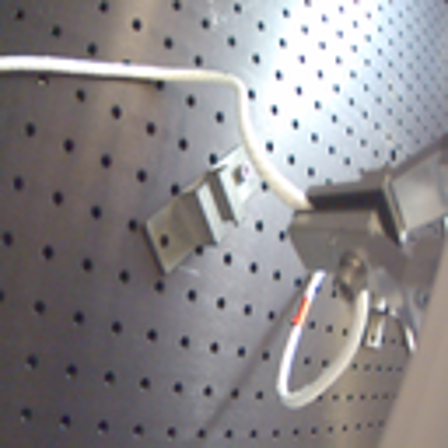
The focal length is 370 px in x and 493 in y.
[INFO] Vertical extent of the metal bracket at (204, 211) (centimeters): 3
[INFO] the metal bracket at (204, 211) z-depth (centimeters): 23
